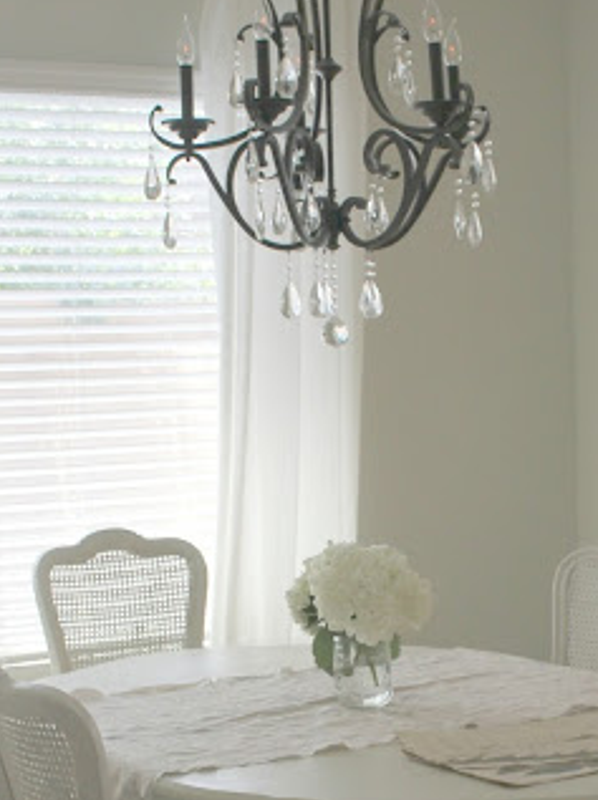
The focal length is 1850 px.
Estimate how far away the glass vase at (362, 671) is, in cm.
345.3
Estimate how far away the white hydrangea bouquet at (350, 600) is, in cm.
330.9
